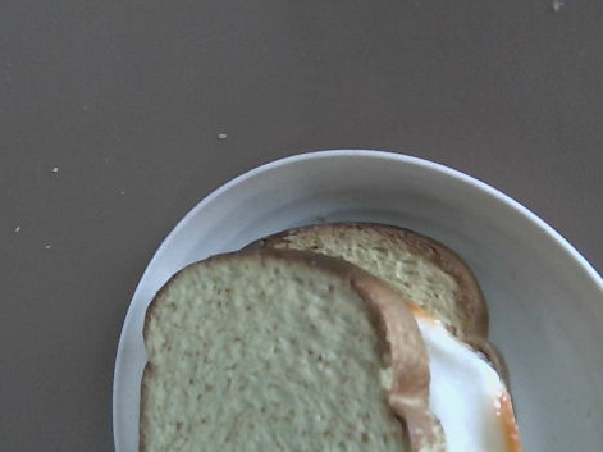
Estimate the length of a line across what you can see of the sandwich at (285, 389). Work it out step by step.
True size ≈ 11.4 cm
Endpoints: (141, 389), (506, 389)
Apparent size = 506 − 141 = 365 px
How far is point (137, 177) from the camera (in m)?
0.266
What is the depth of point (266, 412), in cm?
16.4
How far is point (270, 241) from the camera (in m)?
0.210
